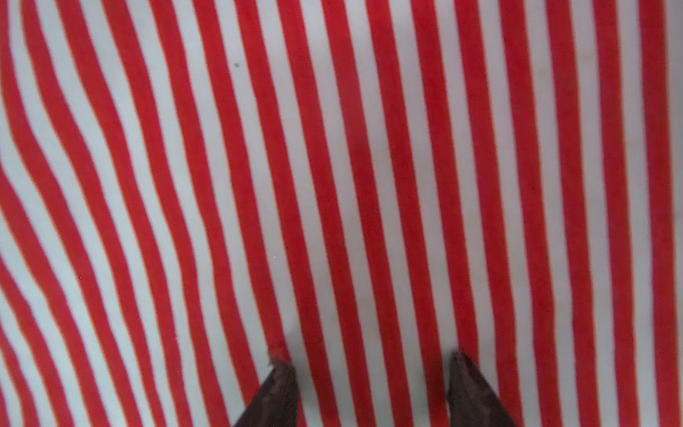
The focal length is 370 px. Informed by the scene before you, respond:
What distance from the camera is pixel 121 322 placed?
0.107 meters

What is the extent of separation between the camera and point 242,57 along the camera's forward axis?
84 mm

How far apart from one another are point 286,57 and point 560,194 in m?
0.069

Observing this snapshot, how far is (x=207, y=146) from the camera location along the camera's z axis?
0.298ft

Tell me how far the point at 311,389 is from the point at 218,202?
0.171ft

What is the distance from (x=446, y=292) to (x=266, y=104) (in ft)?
0.197

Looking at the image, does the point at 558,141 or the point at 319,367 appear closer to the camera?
the point at 558,141

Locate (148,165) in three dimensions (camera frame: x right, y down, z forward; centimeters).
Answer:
(-4.6, -1.2, 9.4)

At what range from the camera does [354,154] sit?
0.284ft

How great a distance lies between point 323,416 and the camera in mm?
107

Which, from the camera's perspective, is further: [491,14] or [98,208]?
[98,208]

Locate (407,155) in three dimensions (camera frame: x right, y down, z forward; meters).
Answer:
(0.015, -0.013, 0.085)

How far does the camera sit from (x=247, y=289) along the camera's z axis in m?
0.100

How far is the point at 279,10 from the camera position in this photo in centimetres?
8.0

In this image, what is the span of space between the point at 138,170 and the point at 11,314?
55 millimetres

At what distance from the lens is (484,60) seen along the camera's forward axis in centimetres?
7.7

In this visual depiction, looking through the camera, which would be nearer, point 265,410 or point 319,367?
point 265,410

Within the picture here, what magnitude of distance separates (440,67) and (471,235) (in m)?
0.037

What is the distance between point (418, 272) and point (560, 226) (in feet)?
0.114

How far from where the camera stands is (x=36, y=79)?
9.2 cm

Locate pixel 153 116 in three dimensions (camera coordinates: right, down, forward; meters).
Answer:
(-0.044, -0.022, 0.091)
